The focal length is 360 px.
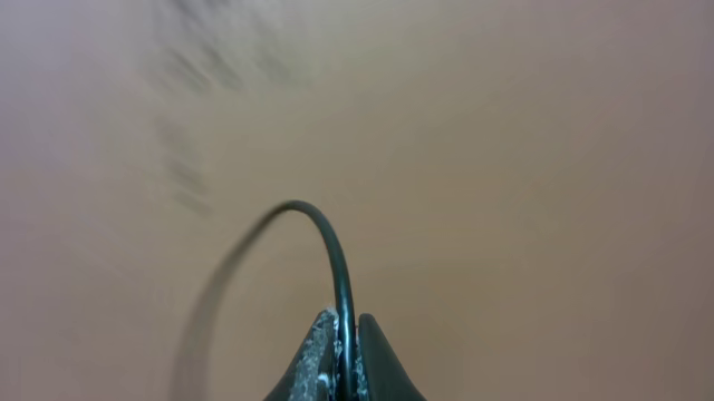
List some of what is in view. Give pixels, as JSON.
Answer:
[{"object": "thin black strand", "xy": [338, 262]}]

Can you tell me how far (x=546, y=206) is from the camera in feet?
1.139

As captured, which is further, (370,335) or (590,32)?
(590,32)

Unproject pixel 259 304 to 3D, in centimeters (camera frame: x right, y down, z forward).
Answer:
(-8.9, 10.0, 34.2)

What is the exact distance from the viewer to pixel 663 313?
1.457ft

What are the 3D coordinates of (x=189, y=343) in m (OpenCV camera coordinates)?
(-0.159, 0.140, 0.347)

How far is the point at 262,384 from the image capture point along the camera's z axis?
0.385m

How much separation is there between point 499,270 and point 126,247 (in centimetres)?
34.8

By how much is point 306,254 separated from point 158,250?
0.407 feet

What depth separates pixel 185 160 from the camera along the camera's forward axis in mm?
286

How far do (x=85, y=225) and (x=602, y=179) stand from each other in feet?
1.512

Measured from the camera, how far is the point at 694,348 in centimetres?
48.0

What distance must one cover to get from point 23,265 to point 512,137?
0.418 meters

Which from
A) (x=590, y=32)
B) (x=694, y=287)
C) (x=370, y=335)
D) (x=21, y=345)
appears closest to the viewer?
(x=370, y=335)

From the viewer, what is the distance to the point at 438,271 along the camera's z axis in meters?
0.360

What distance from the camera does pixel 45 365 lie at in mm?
330

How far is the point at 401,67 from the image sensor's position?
0.273 m

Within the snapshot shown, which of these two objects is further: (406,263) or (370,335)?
(406,263)
